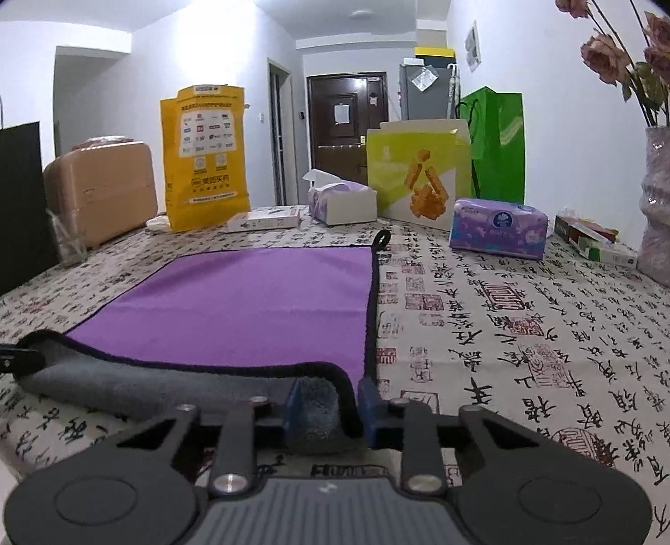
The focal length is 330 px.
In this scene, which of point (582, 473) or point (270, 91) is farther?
point (270, 91)

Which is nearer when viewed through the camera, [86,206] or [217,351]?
[217,351]

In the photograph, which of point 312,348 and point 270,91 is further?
point 270,91

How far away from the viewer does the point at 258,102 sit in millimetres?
3159

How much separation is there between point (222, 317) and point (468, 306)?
21.8cm

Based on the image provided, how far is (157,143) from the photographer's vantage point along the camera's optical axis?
9.419 ft

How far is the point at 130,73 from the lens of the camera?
8.661ft

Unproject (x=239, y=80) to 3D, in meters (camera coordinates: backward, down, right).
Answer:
(-2.683, -1.850, -0.886)

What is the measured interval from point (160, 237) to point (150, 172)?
0.296 m

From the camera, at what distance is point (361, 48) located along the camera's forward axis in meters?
4.129

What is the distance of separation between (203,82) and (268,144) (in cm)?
108.3

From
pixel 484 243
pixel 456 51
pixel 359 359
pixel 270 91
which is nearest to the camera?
pixel 359 359

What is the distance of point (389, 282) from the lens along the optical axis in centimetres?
33.7

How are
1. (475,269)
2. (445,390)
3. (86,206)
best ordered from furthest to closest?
1. (86,206)
2. (475,269)
3. (445,390)

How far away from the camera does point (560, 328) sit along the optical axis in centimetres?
23.5

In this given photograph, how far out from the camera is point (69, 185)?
0.523 meters

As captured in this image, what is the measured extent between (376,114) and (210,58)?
268.8 cm

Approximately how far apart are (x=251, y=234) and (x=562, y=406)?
20.79 inches

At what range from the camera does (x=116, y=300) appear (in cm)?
31.2

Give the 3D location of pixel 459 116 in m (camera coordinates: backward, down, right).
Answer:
(-0.625, -0.342, 0.266)

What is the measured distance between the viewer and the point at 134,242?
621 millimetres

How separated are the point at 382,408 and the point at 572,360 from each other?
189 millimetres

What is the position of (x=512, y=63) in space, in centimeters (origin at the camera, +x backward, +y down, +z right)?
(-120.7, -104.7, 85.9)
